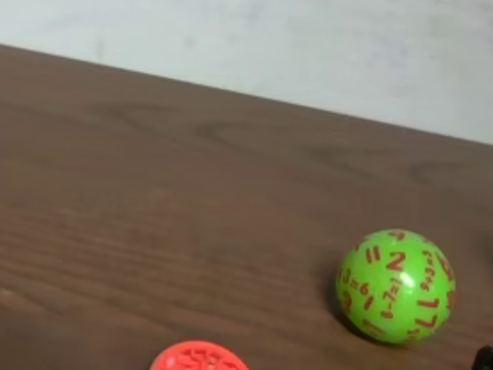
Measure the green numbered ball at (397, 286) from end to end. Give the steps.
Physical size ~ 6.4 cm
Edge pixels: (336, 286), (454, 286)
Apparent size = 454 - 336 = 118 px
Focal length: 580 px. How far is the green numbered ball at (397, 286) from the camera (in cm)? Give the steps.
Distance from the camera = focal length * physical size / apparent size = 580 * 6.4 / 118 = 31.5 cm
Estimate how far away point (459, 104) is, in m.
0.61
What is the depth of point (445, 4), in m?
0.55
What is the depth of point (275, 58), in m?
0.58
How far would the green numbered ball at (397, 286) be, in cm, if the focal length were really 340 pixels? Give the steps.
Distance from the camera = focal length * physical size / apparent size = 340 * 6.4 / 118 = 18.4 cm
